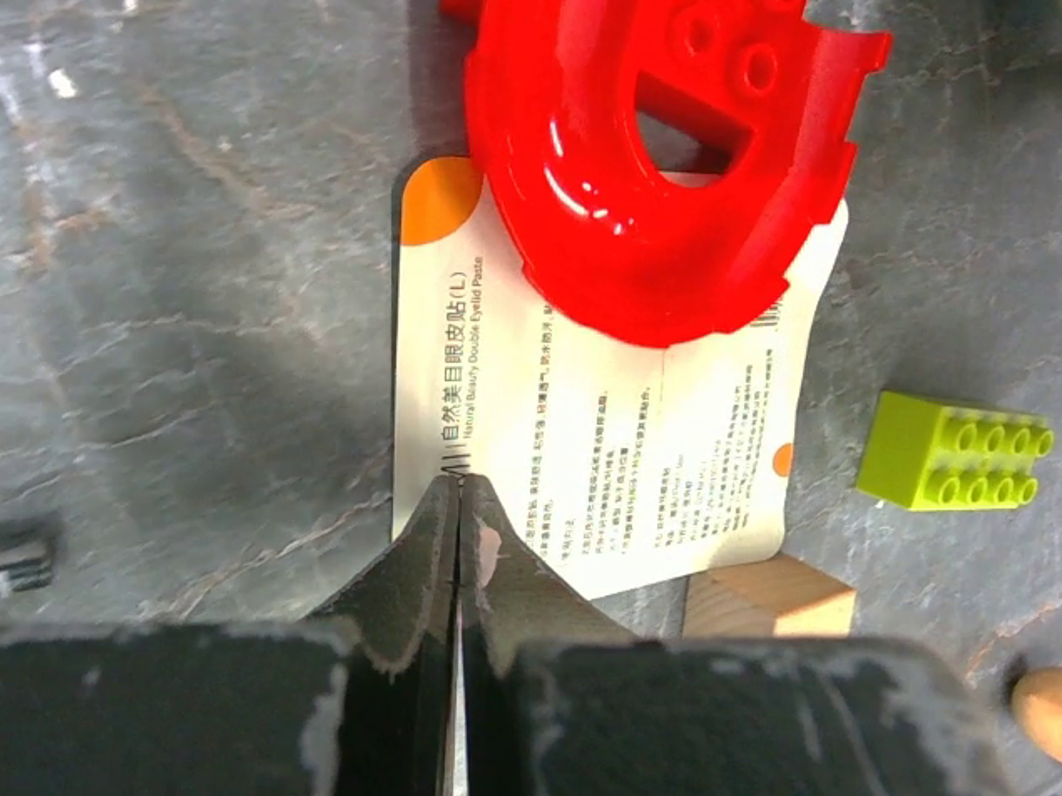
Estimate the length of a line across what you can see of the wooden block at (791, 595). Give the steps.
Physical span ~ 4.1 cm
Edges: (688, 595), (853, 595)
Span in the image = 853 - 688 = 165 px
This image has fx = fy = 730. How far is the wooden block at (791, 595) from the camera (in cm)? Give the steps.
Distance = focal length * physical span / span in the image = 730 * 4.1 / 165 = 18.1 cm
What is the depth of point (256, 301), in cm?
12.5
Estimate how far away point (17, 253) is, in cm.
10.6
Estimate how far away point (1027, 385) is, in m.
0.259
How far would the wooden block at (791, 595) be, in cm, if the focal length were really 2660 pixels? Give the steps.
Distance = focal length * physical span / span in the image = 2660 * 4.1 / 165 = 66.1 cm
